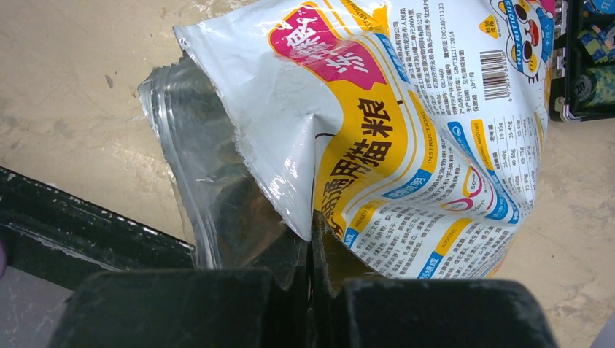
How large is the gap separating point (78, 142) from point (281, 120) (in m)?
0.345

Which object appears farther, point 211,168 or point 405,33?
point 211,168

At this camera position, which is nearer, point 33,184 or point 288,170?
point 288,170

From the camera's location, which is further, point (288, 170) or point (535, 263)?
point (535, 263)

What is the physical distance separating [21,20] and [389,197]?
1.401 ft

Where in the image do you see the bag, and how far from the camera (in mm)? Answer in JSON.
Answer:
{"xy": [406, 123], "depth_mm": 153}

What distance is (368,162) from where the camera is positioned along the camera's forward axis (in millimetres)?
150

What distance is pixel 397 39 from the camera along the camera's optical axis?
17.1 cm

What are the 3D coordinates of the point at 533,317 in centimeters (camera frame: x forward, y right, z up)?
(3.1, 2.3, -1.5)

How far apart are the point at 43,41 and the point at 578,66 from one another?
1.821 feet

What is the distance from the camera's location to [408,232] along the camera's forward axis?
0.610ft

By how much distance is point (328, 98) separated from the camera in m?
0.136

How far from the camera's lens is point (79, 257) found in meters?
0.378

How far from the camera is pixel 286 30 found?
0.566ft

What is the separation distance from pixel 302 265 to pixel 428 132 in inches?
4.17

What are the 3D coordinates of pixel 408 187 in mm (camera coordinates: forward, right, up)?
(163, 52, -7)

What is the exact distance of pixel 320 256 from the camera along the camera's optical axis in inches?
3.59

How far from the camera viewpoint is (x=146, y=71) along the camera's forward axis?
35.0cm
